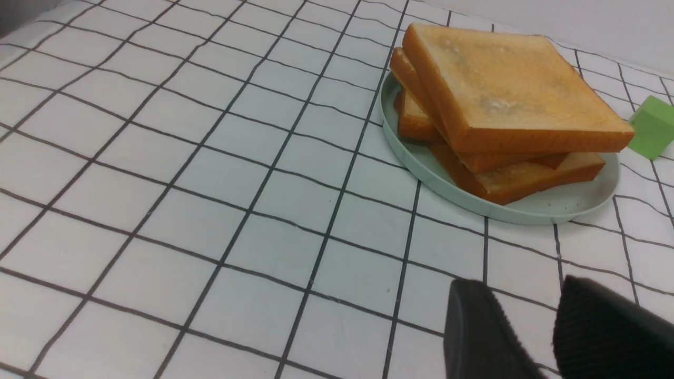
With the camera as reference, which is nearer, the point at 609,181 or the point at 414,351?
the point at 414,351

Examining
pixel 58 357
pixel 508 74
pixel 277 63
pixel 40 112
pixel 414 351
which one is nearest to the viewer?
pixel 58 357

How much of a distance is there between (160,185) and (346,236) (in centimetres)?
11.0

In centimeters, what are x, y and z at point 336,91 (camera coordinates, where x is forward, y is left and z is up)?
(37.1, 0.2, 8.1)

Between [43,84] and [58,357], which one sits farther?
[43,84]

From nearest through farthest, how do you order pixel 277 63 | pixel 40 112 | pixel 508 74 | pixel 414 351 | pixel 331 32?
pixel 414 351 → pixel 40 112 → pixel 508 74 → pixel 277 63 → pixel 331 32

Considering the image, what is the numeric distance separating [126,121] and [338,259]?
161 mm

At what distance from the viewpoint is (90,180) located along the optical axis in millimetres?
264

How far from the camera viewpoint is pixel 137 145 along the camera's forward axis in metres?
0.289

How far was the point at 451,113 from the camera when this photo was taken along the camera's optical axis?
0.290 meters

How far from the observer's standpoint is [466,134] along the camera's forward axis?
279 mm

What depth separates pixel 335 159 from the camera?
0.318 metres

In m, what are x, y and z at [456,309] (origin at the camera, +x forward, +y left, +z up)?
(0.102, -0.025, -0.025)

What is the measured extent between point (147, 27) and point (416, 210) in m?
0.256

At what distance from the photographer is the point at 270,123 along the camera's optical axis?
32.9cm

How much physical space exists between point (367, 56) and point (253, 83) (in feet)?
0.376

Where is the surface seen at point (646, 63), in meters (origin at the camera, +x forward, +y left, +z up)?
(0.528, -0.340, 0.146)

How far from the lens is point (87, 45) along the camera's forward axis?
13.58 inches

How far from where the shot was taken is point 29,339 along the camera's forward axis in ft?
0.663

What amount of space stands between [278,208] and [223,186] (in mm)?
36

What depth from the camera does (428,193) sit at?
0.315 meters

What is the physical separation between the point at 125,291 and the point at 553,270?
0.792ft

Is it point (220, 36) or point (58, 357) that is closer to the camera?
point (58, 357)
